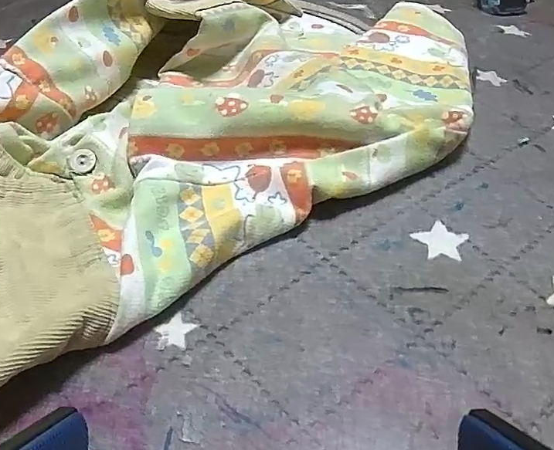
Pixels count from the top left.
Report the depth value at the spot at pixel 9,62.
a) 19.7 in
b) 10.1 in
Answer:
b
Seen from the camera, which is farther off, the spot at pixel 184,133 or the spot at pixel 121,313?
a) the spot at pixel 184,133
b) the spot at pixel 121,313
Answer:
a
Who is nearer to the camera, the spot at pixel 337,14 or the spot at pixel 443,184?
a) the spot at pixel 337,14
b) the spot at pixel 443,184
Answer:
b
Tell which is farther away: the spot at pixel 470,119 or the spot at pixel 448,39.
a) the spot at pixel 470,119
b) the spot at pixel 448,39
Answer:
b
How far apart, point to point, are the spot at pixel 337,14 and the spot at pixel 9,62?
a) 11.3 in
b) 5.7 in
Answer:
a
Let me check the distance from the spot at pixel 184,133 to the spot at pixel 121,313.
a) 3.7 in
b) 2.1 in
c) 1.2 in
d) 6.4 in
Answer:
a
